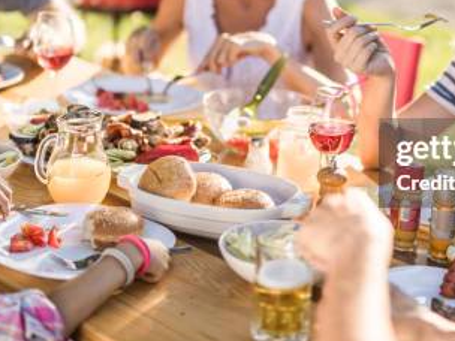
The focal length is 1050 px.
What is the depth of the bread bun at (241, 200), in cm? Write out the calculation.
Endpoints: (214, 200), (274, 203)
Real size ≈ 14.3 cm
Size in the image = √((274 - 214)² + (203 - 200)²) = 60 px
Distance from the camera = focal length · real size / size in the image = 1050 · 14.3 / 60 = 250.2 cm
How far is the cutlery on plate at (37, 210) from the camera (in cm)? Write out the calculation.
Endpoints: (13, 210), (65, 212)
Real size ≈ 12.7 cm
Size in the image = √((65 - 13)² + (212 - 210)²) = 52 px
Distance from the camera = focal length · real size / size in the image = 1050 · 12.7 / 52 = 256.4 cm
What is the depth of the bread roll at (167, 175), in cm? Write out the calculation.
Endpoints: (138, 183), (197, 183)
Real size ≈ 14.4 cm
Size in the image = 197 - 138 = 59 px
Distance from the camera = focal length · real size / size in the image = 1050 · 14.4 / 59 = 256.3 cm
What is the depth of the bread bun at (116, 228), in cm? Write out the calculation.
Endpoints: (84, 226), (143, 226)
Real size ≈ 13.3 cm
Size in the image = 143 - 84 = 59 px
Distance from the camera = focal length · real size / size in the image = 1050 · 13.3 / 59 = 236.7 cm
